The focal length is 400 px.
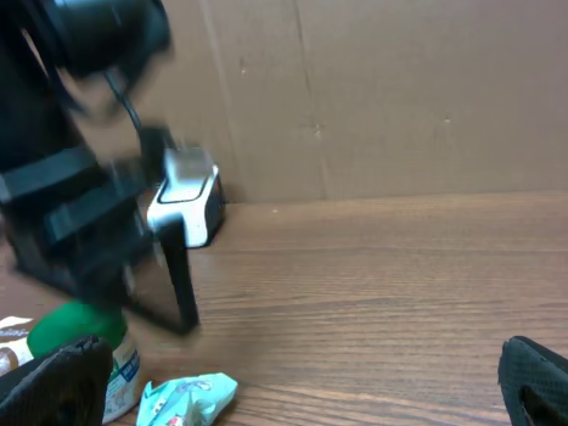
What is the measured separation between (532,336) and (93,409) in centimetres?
34.7

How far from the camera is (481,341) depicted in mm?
326

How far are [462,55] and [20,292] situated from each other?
67.9 cm

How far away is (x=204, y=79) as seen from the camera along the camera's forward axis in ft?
2.110

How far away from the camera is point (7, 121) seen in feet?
0.707

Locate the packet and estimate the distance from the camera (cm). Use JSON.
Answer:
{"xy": [186, 401], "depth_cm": 28.2}

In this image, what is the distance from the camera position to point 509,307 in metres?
0.355

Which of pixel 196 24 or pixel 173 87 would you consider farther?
pixel 173 87

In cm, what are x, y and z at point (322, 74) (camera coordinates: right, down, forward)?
(5.9, -20.4, 57.9)

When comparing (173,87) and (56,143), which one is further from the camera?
(173,87)

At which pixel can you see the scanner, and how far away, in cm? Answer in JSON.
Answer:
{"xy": [190, 192], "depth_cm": 59.5}

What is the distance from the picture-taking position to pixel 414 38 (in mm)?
517

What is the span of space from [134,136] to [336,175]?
384 mm

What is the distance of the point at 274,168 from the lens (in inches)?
26.62

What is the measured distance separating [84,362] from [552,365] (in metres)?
0.093

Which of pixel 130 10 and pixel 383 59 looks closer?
pixel 130 10

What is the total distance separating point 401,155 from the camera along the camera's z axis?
595 millimetres

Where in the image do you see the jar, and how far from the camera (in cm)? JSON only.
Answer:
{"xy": [76, 321], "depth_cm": 32.0}

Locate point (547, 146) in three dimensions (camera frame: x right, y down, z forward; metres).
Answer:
(0.371, -0.093, 0.523)

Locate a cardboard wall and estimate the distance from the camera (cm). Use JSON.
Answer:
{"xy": [438, 91], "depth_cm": 53.8}

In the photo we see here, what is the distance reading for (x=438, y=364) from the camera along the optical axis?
1.032ft
